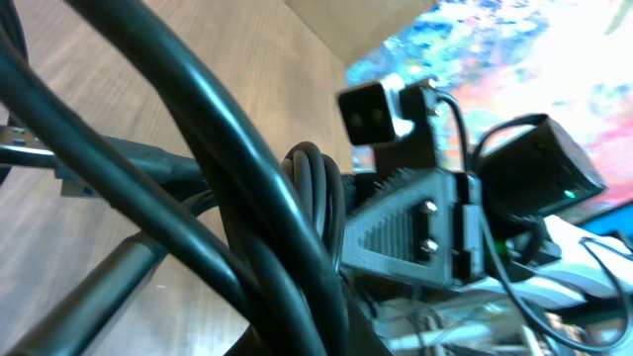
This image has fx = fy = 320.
Report the depth value at the spot at [412, 209].
Answer:
0.166 m.
Looking at this photo, what's the depth of the spot at [184, 305]?
Answer:
0.262 m.
Need the closer of the spot at [92, 64] and the spot at [328, 309] to the camera.
Answer:
The spot at [328, 309].
How far into the scene is the spot at [479, 81], counting from the camera?
Answer:
0.836 m.
How far is the spot at [328, 309] to the spot at [412, 209]?
Answer:
0.111 m.
Does the gap between the lens and the spot at [345, 17] exceed 0.32 m?
Answer:
Yes.
Camera-to-spot at [299, 48] range?
Answer:
0.630 m.
distance from the spot at [479, 81] to the spot at [345, 17]?
Answer:
0.399 m.
